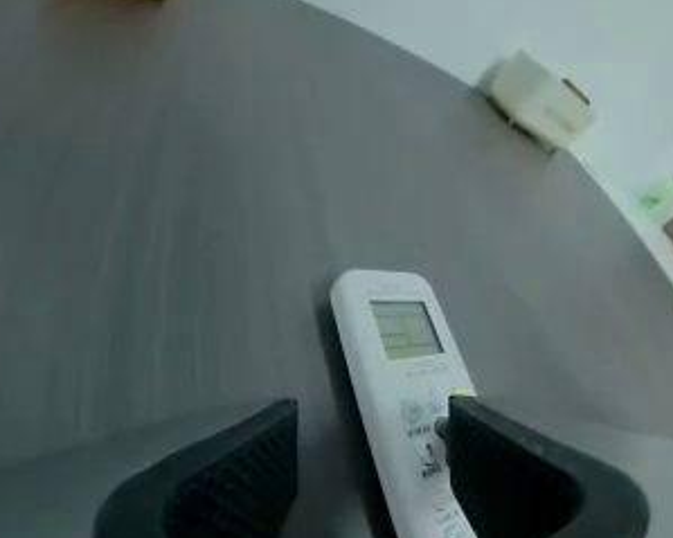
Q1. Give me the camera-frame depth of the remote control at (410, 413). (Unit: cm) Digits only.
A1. 11.1

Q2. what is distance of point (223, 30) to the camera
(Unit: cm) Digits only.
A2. 26.1

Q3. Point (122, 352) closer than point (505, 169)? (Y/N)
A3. Y

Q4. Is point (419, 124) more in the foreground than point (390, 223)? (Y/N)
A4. N

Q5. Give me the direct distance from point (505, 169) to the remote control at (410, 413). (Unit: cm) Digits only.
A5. 37.7

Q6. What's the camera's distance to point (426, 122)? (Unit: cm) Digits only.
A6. 34.9

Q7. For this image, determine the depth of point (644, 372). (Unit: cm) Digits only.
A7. 26.2

